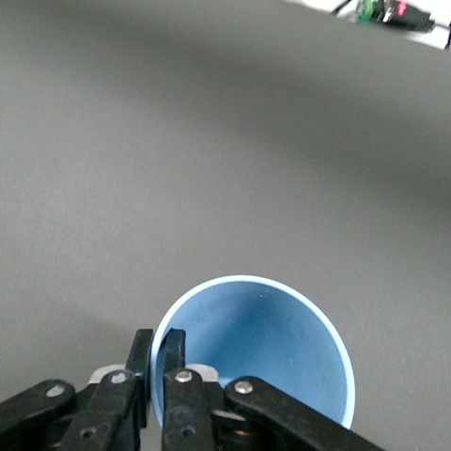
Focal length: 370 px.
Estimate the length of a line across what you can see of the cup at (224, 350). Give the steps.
Physical size ≈ 7.9 cm
Opposite edges: (151, 350), (347, 352)
Size in pixels = √((347 − 151)² + (352 − 350)²) = 196 px
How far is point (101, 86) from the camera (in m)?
0.380
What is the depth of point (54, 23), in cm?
40.6
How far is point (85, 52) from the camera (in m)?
0.394
